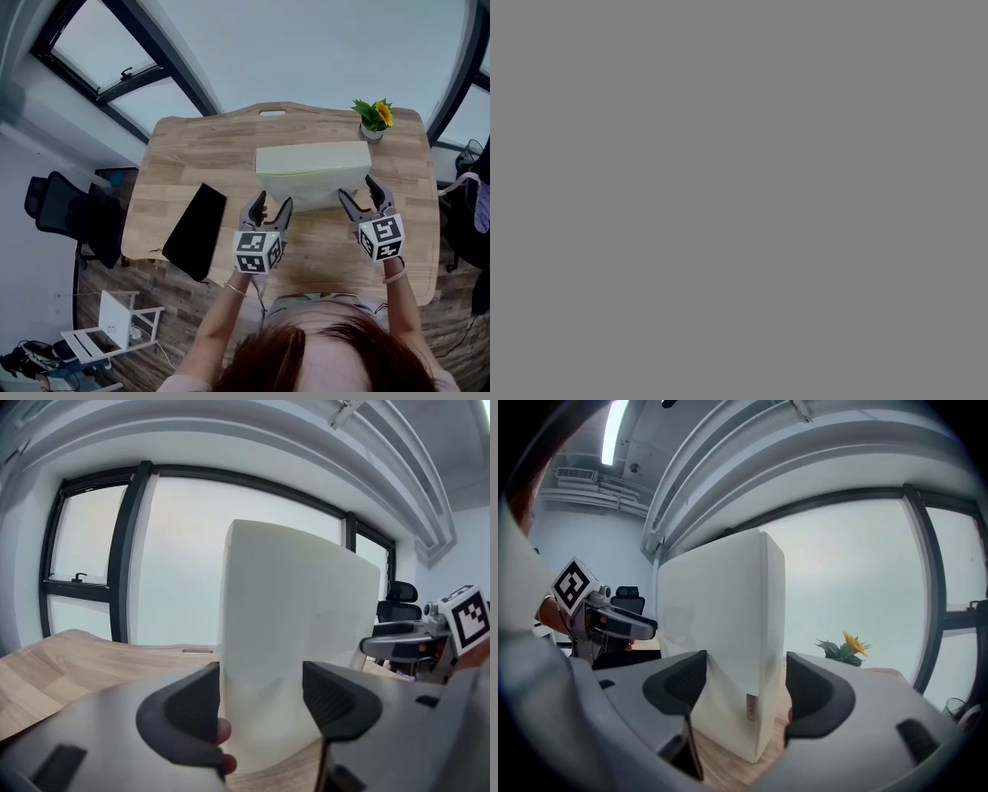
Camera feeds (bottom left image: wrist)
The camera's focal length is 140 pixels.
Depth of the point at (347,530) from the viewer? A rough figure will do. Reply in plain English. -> The point at (347,530) sits 98 centimeters from the camera.
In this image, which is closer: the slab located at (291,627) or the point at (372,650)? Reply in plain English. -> Of the point at (372,650) and the slab located at (291,627), the one nearer the lens is the slab located at (291,627).
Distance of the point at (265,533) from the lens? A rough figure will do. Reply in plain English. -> The range from the camera to the point at (265,533) is 10 centimeters.
